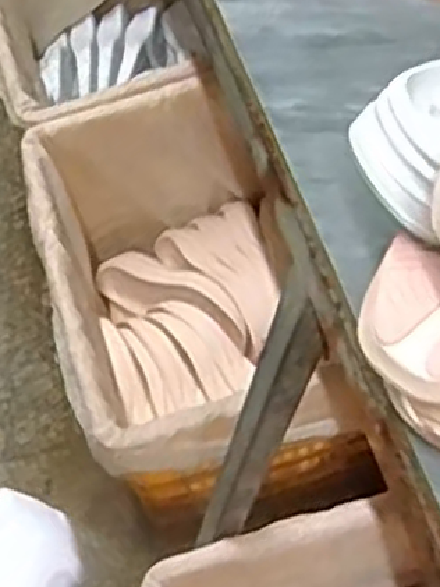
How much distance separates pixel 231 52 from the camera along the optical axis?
628mm

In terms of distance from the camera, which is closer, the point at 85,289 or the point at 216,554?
the point at 216,554

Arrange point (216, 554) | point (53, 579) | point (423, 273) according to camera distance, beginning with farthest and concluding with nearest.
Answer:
point (216, 554) > point (423, 273) > point (53, 579)

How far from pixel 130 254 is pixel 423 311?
0.978 metres

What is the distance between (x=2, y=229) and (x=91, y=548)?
0.675 meters

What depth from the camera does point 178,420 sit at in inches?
36.91

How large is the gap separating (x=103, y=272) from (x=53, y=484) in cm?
34.2

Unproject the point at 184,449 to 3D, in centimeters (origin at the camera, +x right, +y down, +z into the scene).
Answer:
(-3.7, 16.4, 95.2)

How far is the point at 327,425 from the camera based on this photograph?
3.167 feet

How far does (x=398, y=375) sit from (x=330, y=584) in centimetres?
65.5

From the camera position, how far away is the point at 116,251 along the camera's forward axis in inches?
54.89

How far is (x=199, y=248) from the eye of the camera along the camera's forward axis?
134.9 centimetres

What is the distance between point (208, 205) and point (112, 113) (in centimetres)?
24.6

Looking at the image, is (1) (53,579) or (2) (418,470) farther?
(2) (418,470)

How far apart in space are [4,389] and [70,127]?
545 millimetres

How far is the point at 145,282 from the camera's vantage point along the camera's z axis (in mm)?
1345

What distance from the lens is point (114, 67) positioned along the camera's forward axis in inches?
59.92

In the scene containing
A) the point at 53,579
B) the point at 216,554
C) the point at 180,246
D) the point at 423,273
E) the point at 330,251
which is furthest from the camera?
the point at 180,246

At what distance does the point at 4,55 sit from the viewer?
4.029ft

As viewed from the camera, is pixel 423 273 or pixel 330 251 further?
pixel 330 251

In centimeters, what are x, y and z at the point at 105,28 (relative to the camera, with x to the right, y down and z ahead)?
(-19.5, -44.4, 156.2)

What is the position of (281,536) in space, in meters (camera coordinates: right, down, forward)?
(0.058, 0.227, 0.852)

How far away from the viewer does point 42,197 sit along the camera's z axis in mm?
1113
